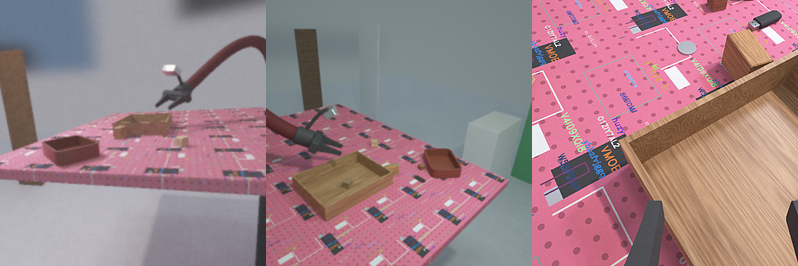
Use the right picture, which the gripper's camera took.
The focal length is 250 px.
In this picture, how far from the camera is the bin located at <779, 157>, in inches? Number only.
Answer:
9.0
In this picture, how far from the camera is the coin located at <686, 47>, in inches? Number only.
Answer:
12.0
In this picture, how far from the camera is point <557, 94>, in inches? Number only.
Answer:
10.9
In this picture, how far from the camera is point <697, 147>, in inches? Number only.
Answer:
9.3
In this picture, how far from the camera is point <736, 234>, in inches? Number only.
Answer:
7.8
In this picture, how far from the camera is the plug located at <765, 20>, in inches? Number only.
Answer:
12.5
